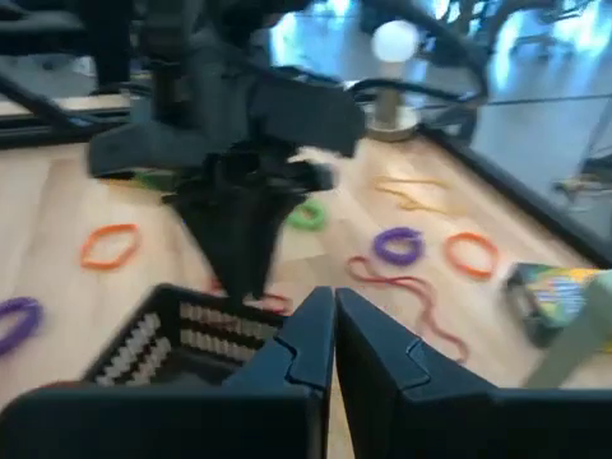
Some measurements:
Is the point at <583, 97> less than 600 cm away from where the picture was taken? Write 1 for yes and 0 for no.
1

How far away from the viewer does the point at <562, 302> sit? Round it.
The point at <562, 302> sits about 33 cm away.

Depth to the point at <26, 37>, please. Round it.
86 cm.

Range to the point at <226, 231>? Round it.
24 cm, roughly.

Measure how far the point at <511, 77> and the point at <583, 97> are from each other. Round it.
About 63 cm apart.

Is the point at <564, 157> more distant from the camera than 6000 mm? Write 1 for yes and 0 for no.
0

